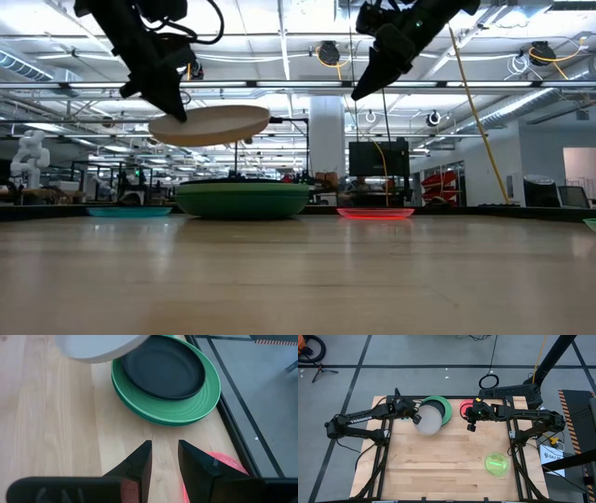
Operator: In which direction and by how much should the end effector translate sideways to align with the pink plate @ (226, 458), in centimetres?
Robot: right by 16.0 centimeters
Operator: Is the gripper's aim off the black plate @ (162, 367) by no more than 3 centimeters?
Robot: no
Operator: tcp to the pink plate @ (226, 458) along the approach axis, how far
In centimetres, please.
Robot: 18.5 centimeters
